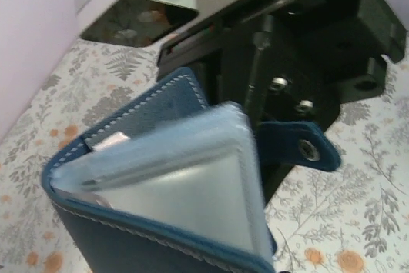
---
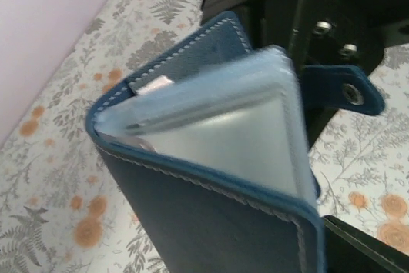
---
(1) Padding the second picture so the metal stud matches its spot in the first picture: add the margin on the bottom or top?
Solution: top
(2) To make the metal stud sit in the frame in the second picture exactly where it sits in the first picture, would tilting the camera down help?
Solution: no
